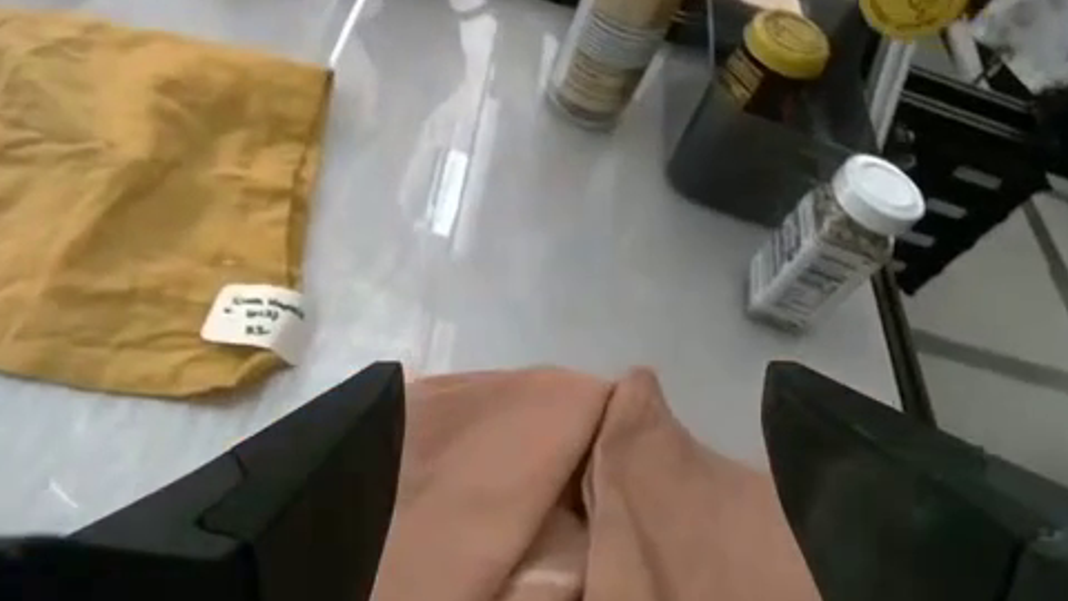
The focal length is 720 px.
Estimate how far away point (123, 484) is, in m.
0.281
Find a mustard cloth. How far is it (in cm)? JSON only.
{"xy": [63, 159], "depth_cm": 34.1}
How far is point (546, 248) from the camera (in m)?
0.421
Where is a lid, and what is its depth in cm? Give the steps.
Position in the image: (873, 190)
Edges: (844, 163), (909, 227)
Size in the image = √((909 − 844)² + (227 − 163)²) = 91 px
Physical size ≈ 4.5 cm
Distance = focal length × physical size / size in the image = 720 × 4.5 / 91 = 35.6 cm
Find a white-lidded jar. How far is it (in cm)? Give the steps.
Position in the image: (824, 252)
Edges: (757, 318), (902, 173)
Size in the image = √((902 − 757)² + (318 − 173)²) = 205 px
Physical size ≈ 11.1 cm
Distance = focal length × physical size / size in the image = 720 × 11.1 / 205 = 39.0 cm
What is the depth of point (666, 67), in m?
0.568
